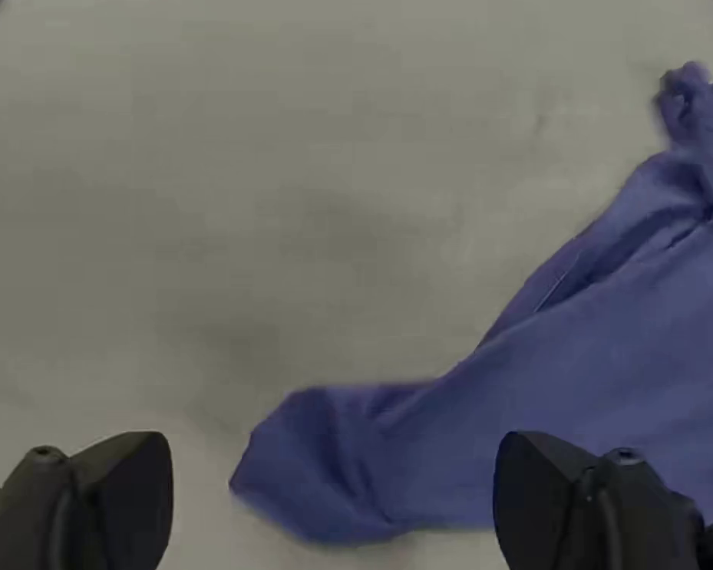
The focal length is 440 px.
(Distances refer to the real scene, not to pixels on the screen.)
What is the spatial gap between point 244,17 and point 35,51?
18.9cm

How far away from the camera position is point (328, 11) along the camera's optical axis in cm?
32.5

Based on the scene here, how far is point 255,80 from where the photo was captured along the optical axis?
0.922ft

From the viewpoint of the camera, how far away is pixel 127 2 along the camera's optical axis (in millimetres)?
305

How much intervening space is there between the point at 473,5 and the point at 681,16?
51.6 centimetres

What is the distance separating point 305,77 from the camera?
0.288 metres

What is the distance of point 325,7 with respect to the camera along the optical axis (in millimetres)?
327

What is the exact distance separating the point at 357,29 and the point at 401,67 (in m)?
0.056

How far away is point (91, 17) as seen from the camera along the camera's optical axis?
292 mm

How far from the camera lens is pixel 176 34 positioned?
0.952 ft

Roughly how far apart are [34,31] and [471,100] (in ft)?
1.291

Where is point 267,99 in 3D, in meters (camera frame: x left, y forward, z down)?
(0.060, 0.276, -0.126)

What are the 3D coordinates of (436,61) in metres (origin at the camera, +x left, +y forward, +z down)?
(-0.067, 0.318, -0.178)

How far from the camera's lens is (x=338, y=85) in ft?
0.952

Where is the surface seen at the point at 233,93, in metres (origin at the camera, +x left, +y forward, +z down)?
(0.084, 0.273, -0.131)

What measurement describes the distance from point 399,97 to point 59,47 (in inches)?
11.33

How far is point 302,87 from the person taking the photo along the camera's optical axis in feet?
0.934
